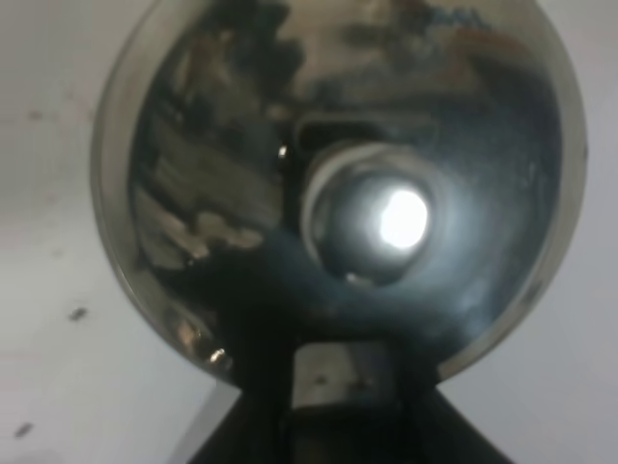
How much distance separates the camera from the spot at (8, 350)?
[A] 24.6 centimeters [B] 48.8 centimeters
[A]
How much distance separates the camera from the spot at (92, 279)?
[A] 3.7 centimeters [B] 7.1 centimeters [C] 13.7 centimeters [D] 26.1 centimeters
[D]
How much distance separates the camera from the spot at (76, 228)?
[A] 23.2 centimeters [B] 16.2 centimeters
[A]
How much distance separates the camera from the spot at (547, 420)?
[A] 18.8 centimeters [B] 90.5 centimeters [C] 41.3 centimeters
[C]
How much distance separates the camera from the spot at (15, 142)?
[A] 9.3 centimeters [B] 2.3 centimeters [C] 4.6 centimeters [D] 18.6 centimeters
[D]
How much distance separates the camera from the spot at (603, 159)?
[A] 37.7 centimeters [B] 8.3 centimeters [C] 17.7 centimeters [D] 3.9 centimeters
[A]
